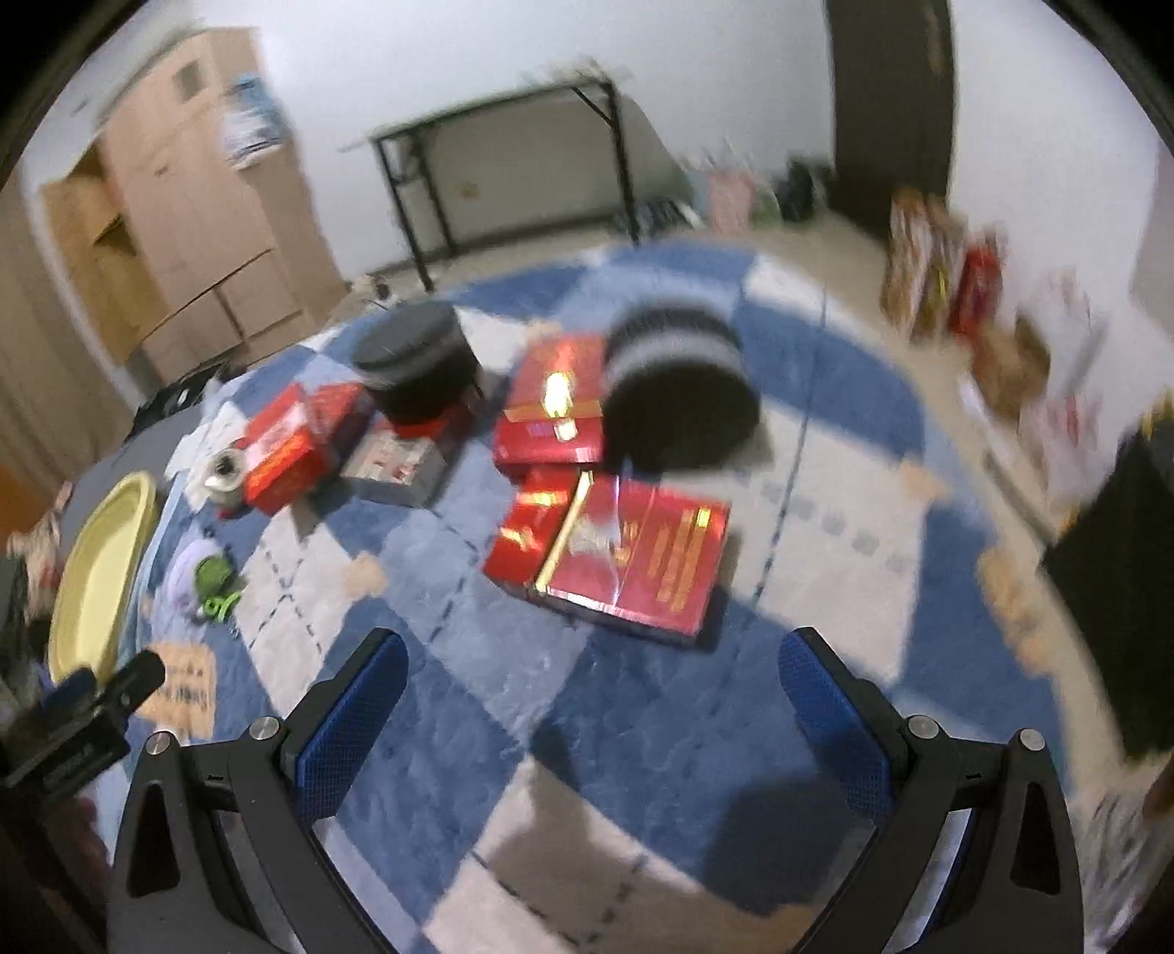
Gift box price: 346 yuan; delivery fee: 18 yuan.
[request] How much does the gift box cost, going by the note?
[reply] The gift box costs 346 yuan.
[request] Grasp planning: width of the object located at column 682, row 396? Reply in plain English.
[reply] Around 74 mm, I'd say.
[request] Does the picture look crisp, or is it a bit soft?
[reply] Soft and somewhat blurry.
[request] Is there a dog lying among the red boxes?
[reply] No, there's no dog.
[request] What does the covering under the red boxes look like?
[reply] Blue and white diamond-patterned fabric.
